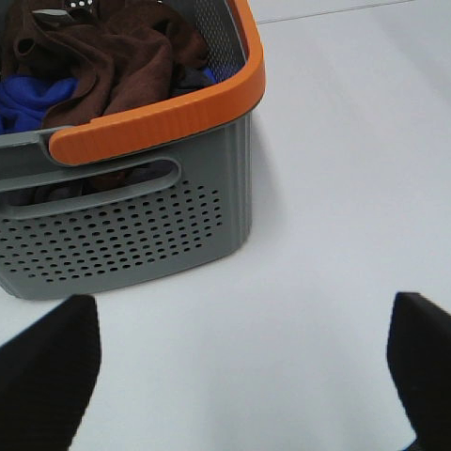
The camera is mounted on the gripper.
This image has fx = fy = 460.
The up/down offset of the towel at (x=114, y=56) from the tool axis, in the tool frame, is 4.5 centimetres up.
The remaining forward travel before the fingers are even with the blue cloth at (x=20, y=103) is 35.7 centimetres.
With the gripper as reference, the towel at (x=114, y=56) sits to the left.
The Euclidean distance from the gripper fingertips to the grey basket at (x=132, y=234) is 24.8 centimetres.
For the fingers to line up with the blue cloth at (x=20, y=103), the hand should shift 21.0 centimetres to the left.
Along where the gripper points, the separation between its tips and the towel at (x=114, y=56) is 39.8 centimetres.
